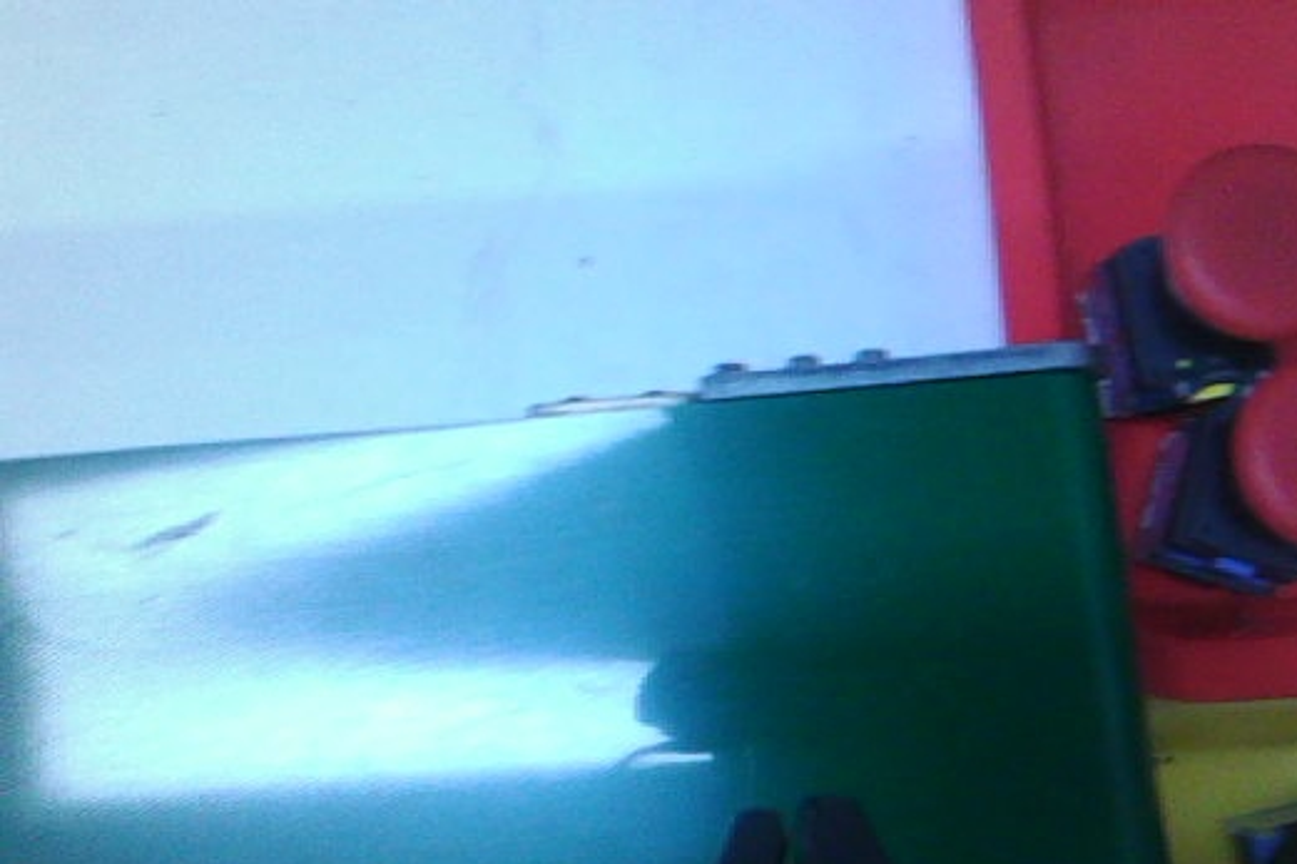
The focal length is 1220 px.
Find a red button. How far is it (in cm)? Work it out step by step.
Location: (1263, 247)
Edges: (1264, 145), (1264, 339)
Apparent span = 339 - 145 = 194 px
Physical span ~ 3.7 cm
Depth = focal length * physical span / apparent span = 1220 * 3.7 / 194 = 23.3 cm
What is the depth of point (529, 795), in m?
0.225
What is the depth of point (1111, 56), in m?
0.318
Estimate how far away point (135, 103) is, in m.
0.312
